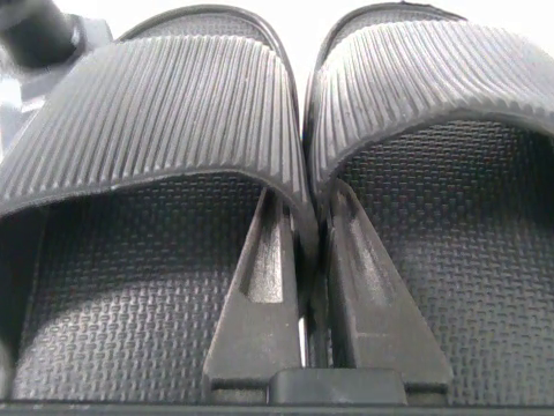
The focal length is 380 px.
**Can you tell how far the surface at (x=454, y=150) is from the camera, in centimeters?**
Roughly 12.9 cm.

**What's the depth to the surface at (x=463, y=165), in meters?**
Roughly 0.131 m.

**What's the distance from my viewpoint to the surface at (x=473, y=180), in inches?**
Roughly 5.1 in.

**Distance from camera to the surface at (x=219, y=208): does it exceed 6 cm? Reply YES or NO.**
YES.

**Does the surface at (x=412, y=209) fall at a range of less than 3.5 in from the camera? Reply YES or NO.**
NO.

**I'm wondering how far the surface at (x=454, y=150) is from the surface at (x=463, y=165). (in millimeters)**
Roughly 6 mm.

